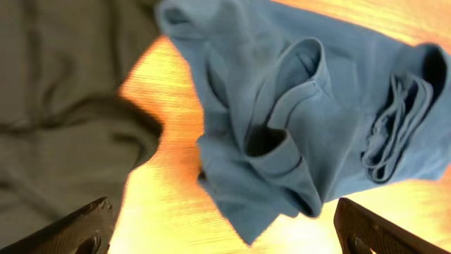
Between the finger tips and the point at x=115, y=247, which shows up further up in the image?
the finger tips
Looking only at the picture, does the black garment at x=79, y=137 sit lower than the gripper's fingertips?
no
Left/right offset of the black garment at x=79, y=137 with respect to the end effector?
left: 10.5 cm
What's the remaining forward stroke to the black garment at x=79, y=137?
~7.3 cm
